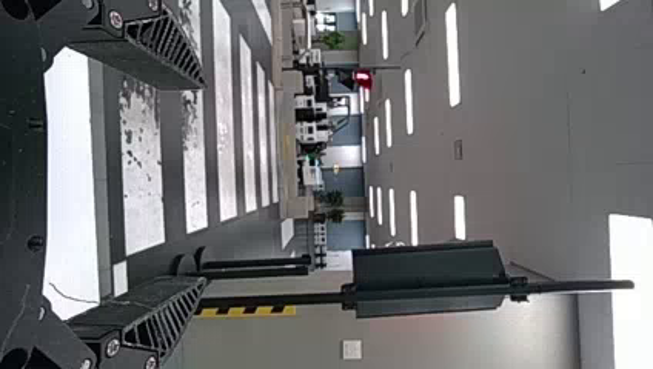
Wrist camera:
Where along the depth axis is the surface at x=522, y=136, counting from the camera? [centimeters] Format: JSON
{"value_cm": 280.0}
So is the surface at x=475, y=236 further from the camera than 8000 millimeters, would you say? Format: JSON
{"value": false}
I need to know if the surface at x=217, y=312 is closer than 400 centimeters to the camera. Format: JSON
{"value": true}
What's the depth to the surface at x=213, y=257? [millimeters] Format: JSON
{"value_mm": 2883}
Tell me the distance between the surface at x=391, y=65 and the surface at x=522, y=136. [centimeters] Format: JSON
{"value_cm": 563.6}
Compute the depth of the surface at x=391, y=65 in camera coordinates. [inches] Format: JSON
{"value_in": 310.9}
